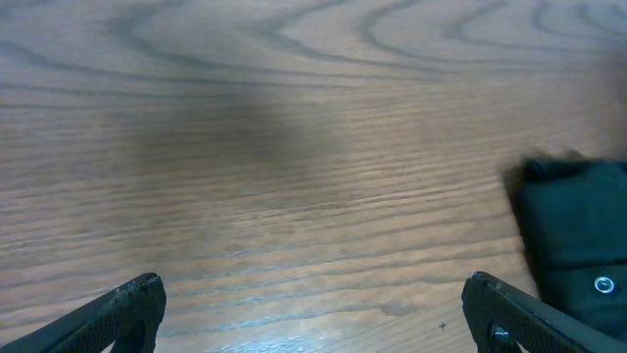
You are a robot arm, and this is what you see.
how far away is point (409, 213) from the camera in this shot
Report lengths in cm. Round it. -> The camera is 26 cm from point (409, 213).
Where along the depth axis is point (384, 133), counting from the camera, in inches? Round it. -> Somewhere near 11 in.
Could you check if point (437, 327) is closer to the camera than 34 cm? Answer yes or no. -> yes
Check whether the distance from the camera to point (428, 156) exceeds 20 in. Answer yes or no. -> no
